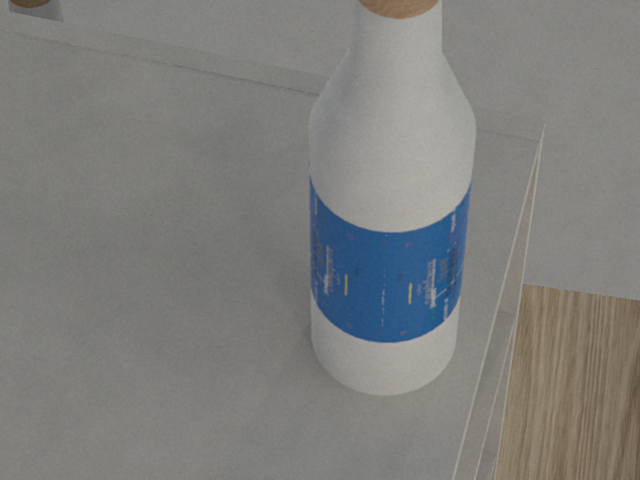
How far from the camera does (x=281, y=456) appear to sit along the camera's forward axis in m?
0.823

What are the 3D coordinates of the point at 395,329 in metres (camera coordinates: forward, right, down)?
(0.798, 0.029, 0.034)

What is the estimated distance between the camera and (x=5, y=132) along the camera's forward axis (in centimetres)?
91.7

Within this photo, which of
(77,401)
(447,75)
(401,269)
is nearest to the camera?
(447,75)

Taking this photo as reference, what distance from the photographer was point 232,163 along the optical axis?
2.974 feet

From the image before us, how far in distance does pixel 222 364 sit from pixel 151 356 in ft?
0.097

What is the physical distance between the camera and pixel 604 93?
264.5 centimetres

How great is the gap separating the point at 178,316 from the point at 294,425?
7.1cm

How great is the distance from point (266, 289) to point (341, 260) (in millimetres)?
104

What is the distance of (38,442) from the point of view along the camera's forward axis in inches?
32.56

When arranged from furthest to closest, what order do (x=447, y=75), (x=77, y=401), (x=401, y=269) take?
(x=77, y=401), (x=401, y=269), (x=447, y=75)

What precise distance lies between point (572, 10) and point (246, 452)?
197.3cm

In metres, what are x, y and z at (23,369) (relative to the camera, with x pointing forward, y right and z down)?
(0.847, -0.121, 0.053)

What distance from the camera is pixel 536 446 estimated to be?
1320 mm

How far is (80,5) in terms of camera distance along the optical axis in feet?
8.964

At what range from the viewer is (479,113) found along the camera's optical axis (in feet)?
3.023

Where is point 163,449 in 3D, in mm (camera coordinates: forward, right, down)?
(825, -62, 83)

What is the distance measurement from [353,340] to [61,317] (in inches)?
5.15

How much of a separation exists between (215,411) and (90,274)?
8.6 cm

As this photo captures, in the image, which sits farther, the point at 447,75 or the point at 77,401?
the point at 77,401

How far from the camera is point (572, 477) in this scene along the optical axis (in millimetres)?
1307
